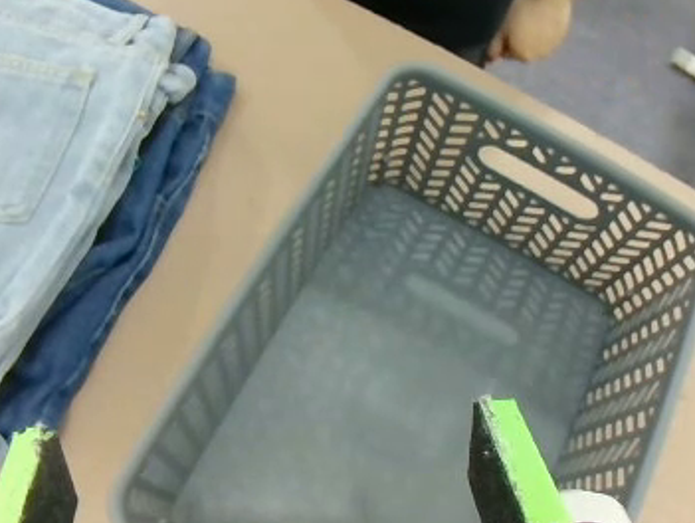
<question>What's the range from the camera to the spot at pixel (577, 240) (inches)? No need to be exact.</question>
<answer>18 in</answer>
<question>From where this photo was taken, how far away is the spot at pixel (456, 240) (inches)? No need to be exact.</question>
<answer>20 in</answer>
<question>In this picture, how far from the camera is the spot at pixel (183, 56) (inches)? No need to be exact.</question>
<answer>20 in</answer>
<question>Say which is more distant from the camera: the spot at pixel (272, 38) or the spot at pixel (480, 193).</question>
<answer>the spot at pixel (272, 38)</answer>
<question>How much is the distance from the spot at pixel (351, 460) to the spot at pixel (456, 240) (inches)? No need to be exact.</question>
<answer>7 in</answer>
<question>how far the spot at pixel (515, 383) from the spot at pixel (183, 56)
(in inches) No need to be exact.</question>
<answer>13 in</answer>
